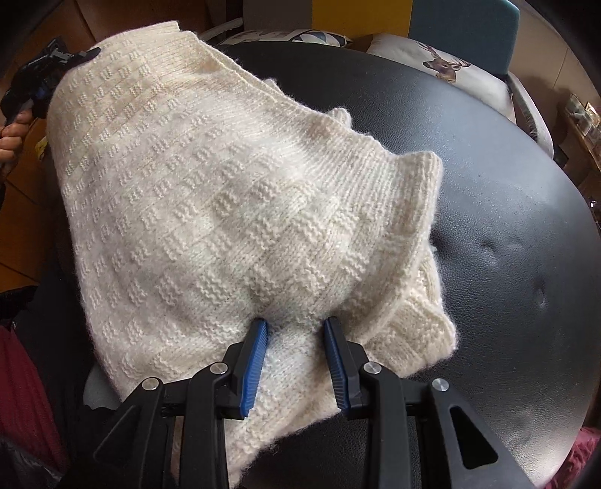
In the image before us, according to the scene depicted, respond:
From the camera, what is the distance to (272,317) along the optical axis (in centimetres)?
11.5

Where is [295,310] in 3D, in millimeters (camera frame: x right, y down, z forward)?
(0, 24, 115)

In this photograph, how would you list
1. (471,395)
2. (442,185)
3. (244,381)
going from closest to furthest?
(244,381), (471,395), (442,185)

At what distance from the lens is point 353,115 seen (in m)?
0.193

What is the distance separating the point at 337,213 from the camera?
0.125 meters

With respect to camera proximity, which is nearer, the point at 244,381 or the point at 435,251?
the point at 244,381

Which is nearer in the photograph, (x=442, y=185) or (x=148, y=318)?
(x=148, y=318)

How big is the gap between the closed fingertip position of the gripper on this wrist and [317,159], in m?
0.104

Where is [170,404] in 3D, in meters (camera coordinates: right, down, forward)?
(-0.043, 0.049, 0.060)

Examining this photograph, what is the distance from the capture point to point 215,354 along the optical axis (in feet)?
0.348

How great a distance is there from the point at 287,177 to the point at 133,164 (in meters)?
0.116

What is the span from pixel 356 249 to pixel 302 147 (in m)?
0.080

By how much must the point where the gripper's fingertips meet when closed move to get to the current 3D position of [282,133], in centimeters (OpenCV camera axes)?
(-1.1, -12.8, 1.8)

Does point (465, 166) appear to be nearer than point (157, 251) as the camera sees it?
No

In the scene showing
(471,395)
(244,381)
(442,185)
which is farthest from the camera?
(442,185)

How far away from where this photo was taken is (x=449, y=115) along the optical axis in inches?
7.80

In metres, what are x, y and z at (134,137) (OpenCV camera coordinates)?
(-0.131, -0.101, 0.134)

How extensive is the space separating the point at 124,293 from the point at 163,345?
0.044 meters

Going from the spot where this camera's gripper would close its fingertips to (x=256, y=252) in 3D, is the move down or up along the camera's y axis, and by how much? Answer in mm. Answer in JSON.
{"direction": "up", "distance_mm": 41}

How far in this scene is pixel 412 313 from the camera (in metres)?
0.109

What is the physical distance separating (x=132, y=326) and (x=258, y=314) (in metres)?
0.080

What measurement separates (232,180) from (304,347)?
10.1cm

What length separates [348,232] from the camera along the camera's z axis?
0.400 ft

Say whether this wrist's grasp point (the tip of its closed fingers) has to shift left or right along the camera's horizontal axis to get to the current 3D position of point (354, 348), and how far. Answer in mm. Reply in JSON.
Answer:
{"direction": "right", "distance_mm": 24}

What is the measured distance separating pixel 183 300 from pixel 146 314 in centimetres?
2.8

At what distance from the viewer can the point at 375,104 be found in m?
0.202

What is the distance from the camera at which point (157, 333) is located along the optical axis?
110 millimetres
